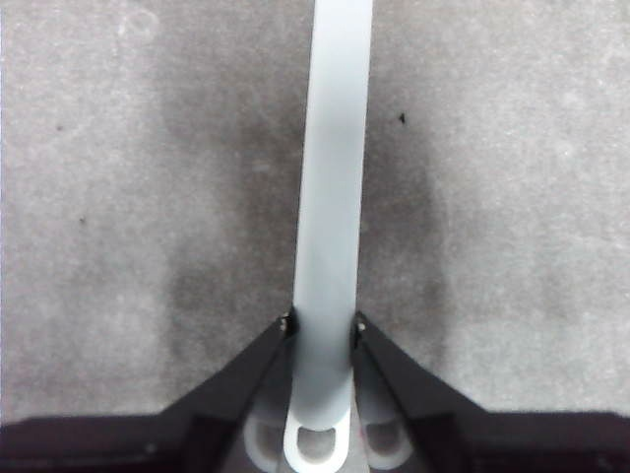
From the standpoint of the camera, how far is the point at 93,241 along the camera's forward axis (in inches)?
5.72

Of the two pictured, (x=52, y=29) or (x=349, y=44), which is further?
(x=52, y=29)

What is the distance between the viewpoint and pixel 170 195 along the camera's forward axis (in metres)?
0.152

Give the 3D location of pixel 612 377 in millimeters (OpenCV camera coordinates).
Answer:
(102, 49, 158)

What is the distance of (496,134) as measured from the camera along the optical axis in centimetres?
17.3

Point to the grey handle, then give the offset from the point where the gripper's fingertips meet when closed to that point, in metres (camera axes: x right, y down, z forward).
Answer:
(330,197), offset (0.002, -0.038, -0.007)

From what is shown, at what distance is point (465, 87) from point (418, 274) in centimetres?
7.7

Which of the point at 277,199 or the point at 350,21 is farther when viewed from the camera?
the point at 277,199

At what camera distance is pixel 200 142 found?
0.515ft

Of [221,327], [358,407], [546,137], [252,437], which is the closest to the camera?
[252,437]

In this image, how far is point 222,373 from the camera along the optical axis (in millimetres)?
93

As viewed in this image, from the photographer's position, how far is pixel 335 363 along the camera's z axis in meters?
0.123

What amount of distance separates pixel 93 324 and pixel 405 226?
0.108m

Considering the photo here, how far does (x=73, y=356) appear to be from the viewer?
0.451ft

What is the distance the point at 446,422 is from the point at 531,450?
13mm

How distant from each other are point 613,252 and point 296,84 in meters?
0.134

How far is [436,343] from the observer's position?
15.2 centimetres

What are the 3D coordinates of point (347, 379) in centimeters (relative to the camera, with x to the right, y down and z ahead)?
(0.7, 4.0, 12.5)
